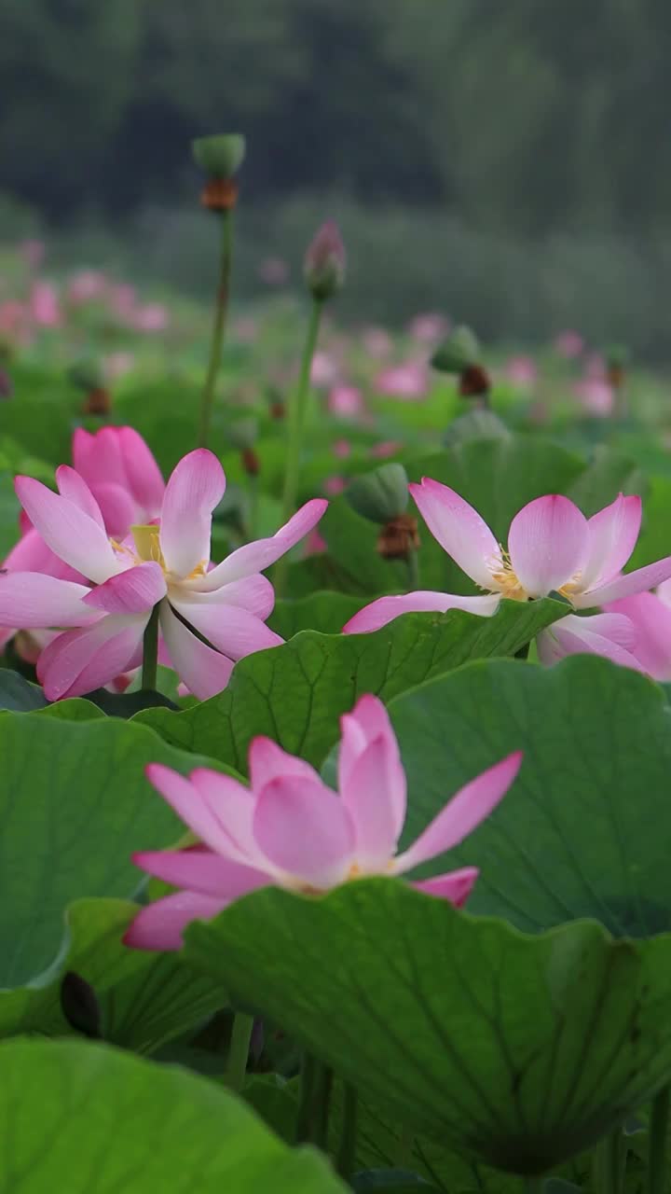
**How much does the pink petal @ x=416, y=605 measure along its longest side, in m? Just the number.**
0.10

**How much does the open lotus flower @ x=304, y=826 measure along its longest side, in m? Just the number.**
0.21

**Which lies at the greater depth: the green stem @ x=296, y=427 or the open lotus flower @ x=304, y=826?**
green stem

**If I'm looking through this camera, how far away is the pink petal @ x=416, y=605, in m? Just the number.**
1.52

